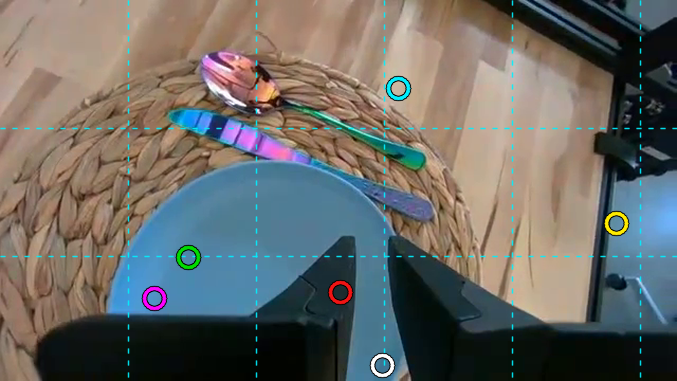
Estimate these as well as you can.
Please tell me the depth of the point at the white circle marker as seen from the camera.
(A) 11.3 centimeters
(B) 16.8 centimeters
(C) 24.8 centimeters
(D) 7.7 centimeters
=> (C)
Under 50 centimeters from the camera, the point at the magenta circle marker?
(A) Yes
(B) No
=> (A)
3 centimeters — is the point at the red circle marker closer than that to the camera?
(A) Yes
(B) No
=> (B)
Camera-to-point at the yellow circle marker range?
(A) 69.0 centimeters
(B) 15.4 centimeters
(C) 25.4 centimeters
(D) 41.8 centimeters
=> (D)
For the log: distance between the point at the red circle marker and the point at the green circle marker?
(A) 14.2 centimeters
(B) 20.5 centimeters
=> (B)
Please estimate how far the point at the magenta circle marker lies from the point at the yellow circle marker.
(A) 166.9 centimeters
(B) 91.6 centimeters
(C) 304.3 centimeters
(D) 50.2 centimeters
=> (D)
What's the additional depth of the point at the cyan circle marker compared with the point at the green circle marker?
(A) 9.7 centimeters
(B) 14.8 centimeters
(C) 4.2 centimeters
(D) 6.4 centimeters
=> (A)
